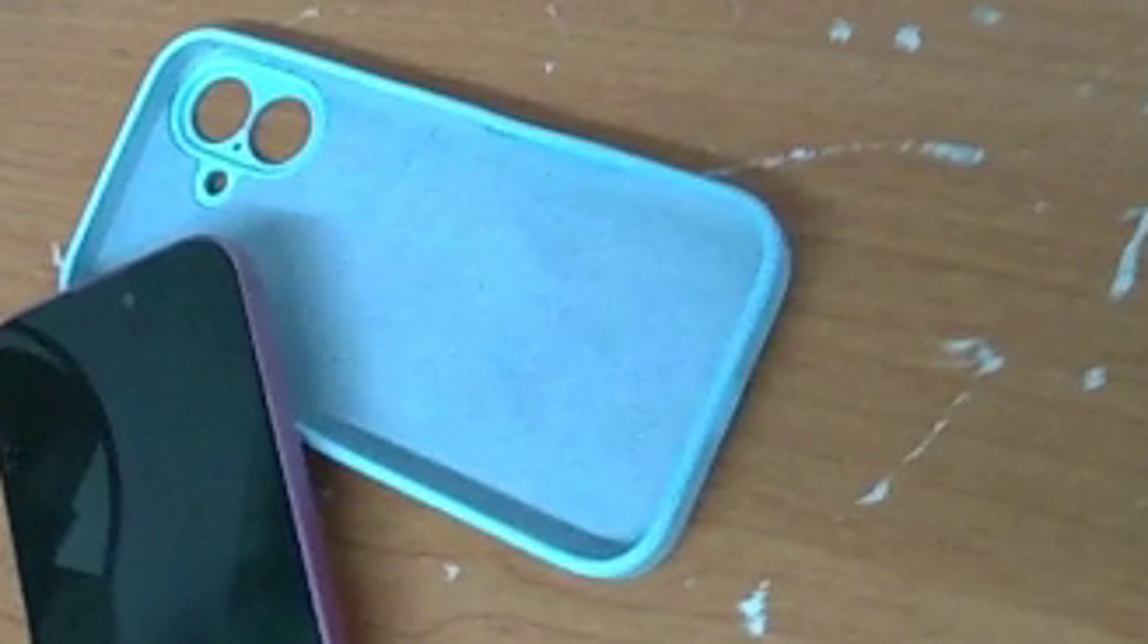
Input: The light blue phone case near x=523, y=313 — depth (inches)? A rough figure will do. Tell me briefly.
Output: 11 inches.
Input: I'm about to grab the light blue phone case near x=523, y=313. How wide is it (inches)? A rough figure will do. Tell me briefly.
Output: About 3 inches across.
